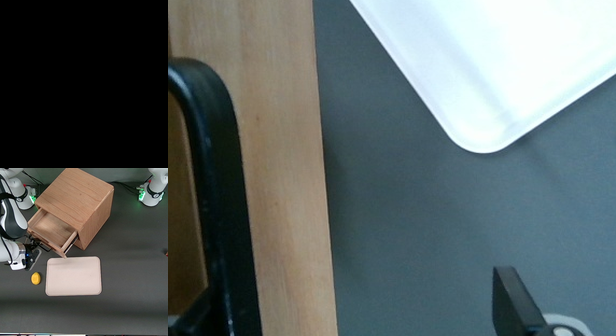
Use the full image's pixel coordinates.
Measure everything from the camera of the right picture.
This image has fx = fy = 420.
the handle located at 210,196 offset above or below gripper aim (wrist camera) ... 41 mm up.
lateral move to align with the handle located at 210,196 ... 39 mm to the left.
